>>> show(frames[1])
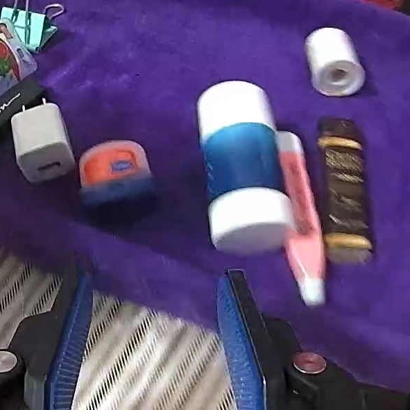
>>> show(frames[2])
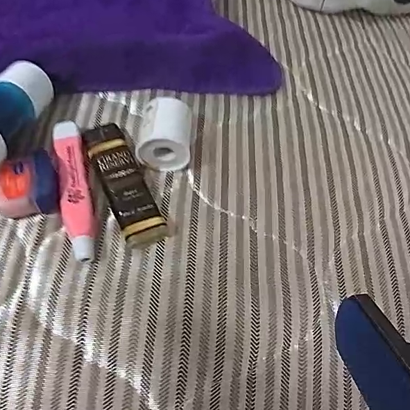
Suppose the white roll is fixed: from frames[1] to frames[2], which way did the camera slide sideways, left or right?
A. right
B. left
A.
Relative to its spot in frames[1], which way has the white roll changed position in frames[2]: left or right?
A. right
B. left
B.
